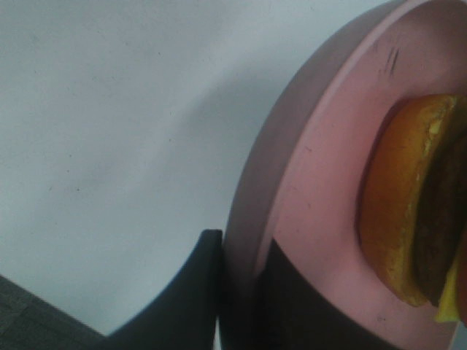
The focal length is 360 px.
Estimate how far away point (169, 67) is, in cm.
27.4
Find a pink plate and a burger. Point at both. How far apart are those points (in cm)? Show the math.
Pink plate: at (321, 168), depth ≈ 13.7 cm
Burger: at (405, 211), depth ≈ 14.4 cm
Offset in the image plane ≈ 3.8 cm
Depth offset = 14.4 - 13.7 = 0.7 cm
Distance = sqrt(offset in the image plane^2 + depth offset^2) = sqrt(3.8^2 + 0.7^2) = 3.9 cm
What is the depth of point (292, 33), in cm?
34.2
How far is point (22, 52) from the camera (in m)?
0.217
